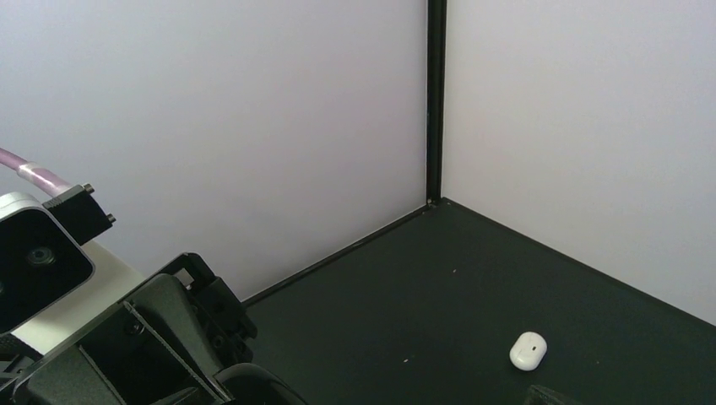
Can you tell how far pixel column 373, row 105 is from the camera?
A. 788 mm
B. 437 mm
A
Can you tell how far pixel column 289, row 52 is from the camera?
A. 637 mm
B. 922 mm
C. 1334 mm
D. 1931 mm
A
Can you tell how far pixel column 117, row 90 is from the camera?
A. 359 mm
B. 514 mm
B
